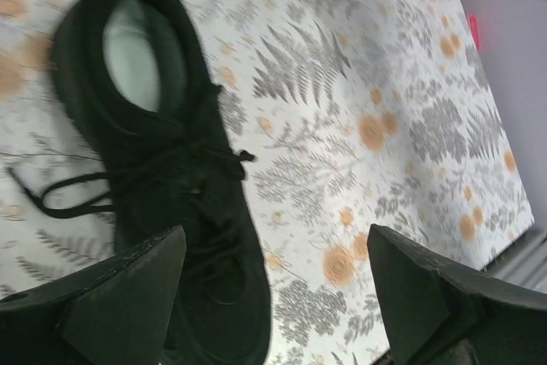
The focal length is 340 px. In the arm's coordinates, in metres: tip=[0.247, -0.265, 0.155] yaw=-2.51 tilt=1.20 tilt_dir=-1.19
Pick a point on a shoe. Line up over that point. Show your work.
Shoe: pixel (144, 114)
Going straight down, the gripper lands at: (218, 245)
Gap right in the picture ~ -0.050 m
Gap up in the picture ~ 0.070 m
Picture right, in the arm's axes = (cos(yaw), sin(yaw)) = (cos(-2.51), sin(-2.51)) = (-0.807, -0.590)
Picture up, in the arm's axes = (-sin(yaw), cos(yaw)) = (0.590, -0.807)
Move = gap right * picture right + gap up * picture up = -0.050 * (-0.807, -0.590) + 0.070 * (0.590, -0.807) = (0.082, -0.027) m
New position = tip + move = (0.247, -0.265) + (0.082, -0.027) = (0.329, -0.292) m
Distance to move = sqrt(0.082**2 + (-0.027)**2) = 0.086 m
Lined up before moving (within 0.02 m)? 0.086 >= 0.02, so no
